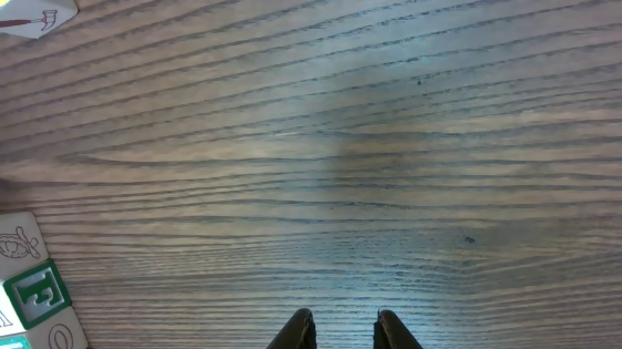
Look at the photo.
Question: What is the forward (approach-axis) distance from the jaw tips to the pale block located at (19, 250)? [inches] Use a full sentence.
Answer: Along the tool axis, the pale block located at (19, 250) sits beyond the tool tip by 3.7 inches.

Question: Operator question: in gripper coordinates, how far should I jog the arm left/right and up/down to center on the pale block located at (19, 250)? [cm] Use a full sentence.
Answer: It's 17.8 centimetres to the left and 3.7 centimetres down in the gripper's frame.

